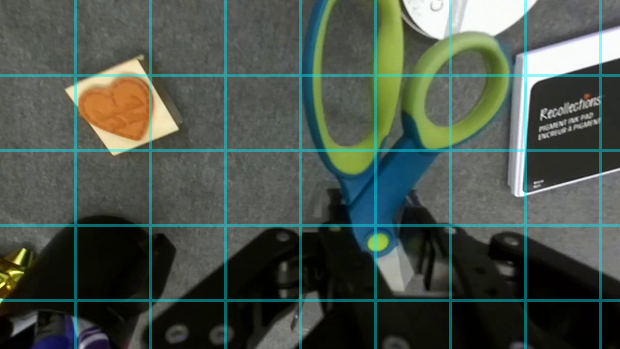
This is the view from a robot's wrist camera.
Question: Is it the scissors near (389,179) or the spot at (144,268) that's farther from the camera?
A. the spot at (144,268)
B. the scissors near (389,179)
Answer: A

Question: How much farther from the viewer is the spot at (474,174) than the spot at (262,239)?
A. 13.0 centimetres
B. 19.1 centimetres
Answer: B

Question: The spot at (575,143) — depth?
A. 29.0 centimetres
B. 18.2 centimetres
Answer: A

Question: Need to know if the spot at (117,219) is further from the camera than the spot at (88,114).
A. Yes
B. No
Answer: A

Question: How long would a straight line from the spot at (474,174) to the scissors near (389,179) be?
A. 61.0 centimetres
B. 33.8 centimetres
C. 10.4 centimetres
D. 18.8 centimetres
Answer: D

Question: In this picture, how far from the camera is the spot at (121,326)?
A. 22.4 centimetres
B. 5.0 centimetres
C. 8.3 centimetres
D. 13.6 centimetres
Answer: A

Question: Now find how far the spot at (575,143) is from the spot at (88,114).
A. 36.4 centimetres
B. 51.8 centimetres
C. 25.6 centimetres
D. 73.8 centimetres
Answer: A

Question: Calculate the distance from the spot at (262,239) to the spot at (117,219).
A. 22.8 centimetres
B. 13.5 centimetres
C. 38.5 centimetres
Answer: A

